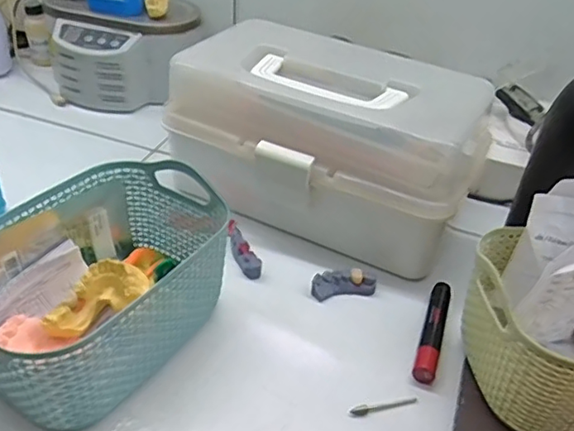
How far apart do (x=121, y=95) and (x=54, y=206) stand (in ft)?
0.889

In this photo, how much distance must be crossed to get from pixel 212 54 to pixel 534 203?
0.912 ft

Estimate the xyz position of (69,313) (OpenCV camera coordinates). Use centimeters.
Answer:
(-13.9, 6.2, 37.2)

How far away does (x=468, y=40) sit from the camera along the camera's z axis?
0.698 meters

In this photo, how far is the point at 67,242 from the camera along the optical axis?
0.403m

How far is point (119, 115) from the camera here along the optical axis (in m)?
0.646

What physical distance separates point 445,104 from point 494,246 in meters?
0.177

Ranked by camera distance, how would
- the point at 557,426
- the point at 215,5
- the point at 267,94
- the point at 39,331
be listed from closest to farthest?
the point at 557,426
the point at 39,331
the point at 267,94
the point at 215,5

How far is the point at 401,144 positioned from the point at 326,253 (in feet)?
0.385

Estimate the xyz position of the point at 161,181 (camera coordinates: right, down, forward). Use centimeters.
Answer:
(-9.0, -2.5, 41.8)

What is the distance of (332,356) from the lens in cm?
39.5

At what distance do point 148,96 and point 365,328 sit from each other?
0.379 meters

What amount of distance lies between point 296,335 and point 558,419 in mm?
171

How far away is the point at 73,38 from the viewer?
0.615m

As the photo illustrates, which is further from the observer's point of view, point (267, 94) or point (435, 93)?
point (435, 93)

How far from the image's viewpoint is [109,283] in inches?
15.16

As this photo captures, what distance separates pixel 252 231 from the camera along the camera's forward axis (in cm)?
49.6

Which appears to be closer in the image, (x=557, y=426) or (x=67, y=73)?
(x=557, y=426)

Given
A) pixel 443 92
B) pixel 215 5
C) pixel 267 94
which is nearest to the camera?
pixel 267 94

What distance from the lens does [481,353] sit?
1.174 feet

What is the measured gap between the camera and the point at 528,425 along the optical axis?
33.8cm

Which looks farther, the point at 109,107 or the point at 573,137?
the point at 109,107

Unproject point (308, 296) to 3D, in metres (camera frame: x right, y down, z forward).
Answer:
(0.017, 0.062, 0.439)
